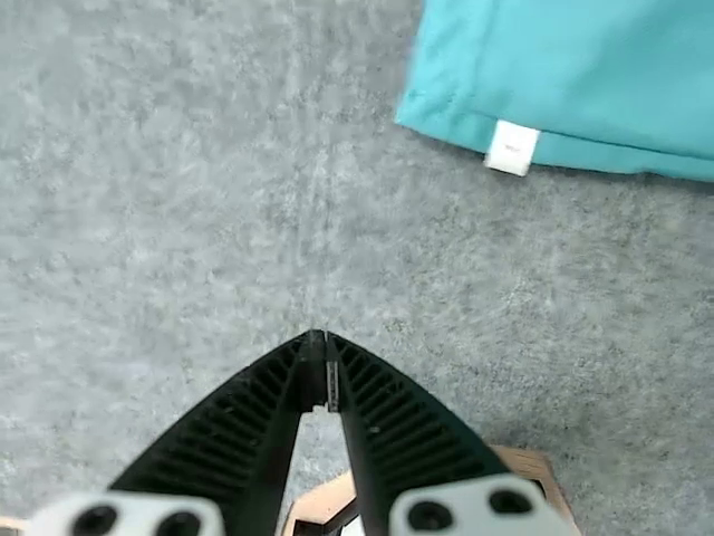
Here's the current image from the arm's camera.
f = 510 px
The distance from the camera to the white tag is 7 inches.
